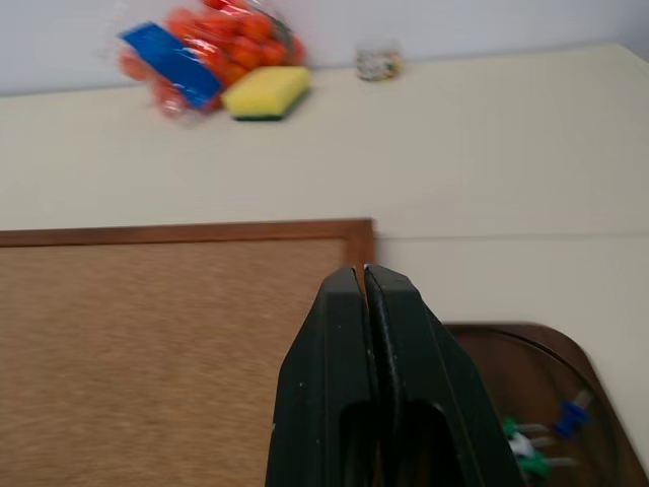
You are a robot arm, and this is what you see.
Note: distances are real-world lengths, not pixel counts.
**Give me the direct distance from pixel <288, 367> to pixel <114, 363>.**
About 6.4 inches

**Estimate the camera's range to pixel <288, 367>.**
About 2.6 inches

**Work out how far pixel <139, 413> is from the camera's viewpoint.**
About 6.7 inches

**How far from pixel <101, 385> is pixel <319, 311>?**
About 6.1 inches

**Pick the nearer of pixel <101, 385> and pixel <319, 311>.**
Pixel <319, 311>

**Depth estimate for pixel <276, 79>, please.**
About 17.8 inches

